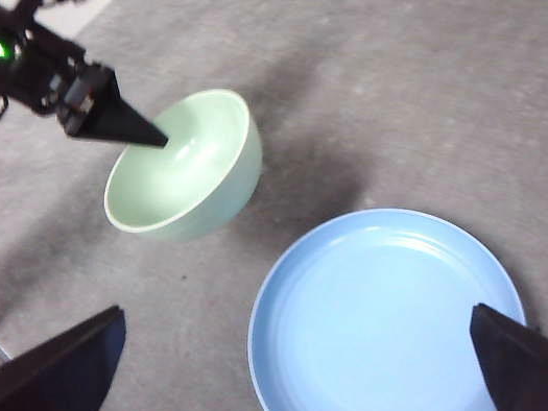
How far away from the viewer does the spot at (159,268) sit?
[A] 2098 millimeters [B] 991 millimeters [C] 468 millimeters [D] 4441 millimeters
C
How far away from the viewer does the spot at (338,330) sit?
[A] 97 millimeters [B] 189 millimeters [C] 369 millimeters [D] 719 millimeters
C
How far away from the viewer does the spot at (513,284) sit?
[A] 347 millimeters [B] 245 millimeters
A
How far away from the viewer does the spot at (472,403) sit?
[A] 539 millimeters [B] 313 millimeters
B
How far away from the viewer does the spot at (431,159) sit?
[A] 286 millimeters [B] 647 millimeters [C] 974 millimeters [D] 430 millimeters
D
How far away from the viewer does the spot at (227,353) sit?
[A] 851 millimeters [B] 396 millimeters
B
